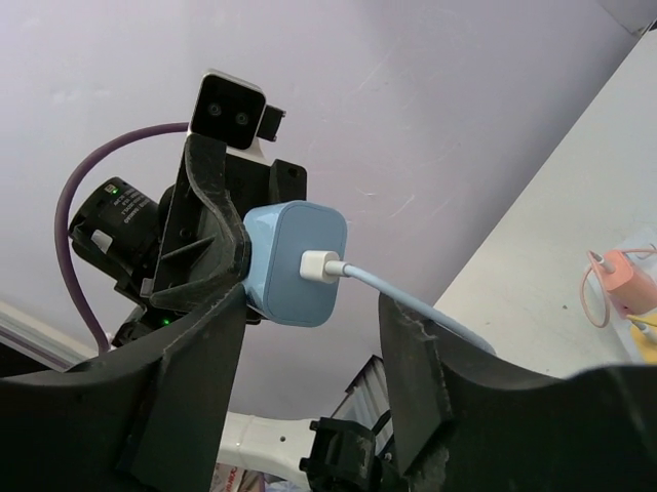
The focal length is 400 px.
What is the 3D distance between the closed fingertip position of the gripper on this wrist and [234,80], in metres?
0.175

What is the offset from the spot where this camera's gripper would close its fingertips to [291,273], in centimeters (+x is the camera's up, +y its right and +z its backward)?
(0.9, -0.7, 1.3)

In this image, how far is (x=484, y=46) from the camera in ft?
2.253

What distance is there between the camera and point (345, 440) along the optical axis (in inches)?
18.04

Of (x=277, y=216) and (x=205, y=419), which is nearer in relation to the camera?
(x=205, y=419)

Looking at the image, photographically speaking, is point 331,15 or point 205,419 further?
point 331,15

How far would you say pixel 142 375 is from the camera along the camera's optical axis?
0.072m

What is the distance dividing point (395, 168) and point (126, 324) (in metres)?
0.518

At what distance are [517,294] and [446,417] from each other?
0.539m

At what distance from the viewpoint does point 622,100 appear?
59.4 cm

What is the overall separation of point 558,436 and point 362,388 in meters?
0.773

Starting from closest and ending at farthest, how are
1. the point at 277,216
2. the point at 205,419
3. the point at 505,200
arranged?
the point at 205,419
the point at 277,216
the point at 505,200

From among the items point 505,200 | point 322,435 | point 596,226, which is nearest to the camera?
point 322,435

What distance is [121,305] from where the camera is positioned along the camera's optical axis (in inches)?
27.88

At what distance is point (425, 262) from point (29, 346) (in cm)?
72.4

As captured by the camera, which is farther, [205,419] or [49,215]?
[49,215]

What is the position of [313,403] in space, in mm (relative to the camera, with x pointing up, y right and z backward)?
(-300, -30, -793)

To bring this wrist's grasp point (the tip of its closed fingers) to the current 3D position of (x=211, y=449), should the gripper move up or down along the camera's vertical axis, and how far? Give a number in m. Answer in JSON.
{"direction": "down", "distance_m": 0.039}

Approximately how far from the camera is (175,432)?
0.279 feet

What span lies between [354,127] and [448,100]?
0.171 m

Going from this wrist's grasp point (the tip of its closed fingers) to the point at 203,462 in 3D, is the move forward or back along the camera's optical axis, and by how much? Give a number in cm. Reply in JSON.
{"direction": "back", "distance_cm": 4.5}

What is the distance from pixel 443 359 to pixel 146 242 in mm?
254

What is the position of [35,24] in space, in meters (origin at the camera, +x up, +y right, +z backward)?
(0.346, -0.445, -0.604)

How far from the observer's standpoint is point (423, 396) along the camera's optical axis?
8.4cm

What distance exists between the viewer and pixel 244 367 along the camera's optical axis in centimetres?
76.0

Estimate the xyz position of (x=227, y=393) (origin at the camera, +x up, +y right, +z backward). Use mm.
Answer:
(-45, -33, -128)

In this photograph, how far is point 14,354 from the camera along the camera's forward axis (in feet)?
2.300
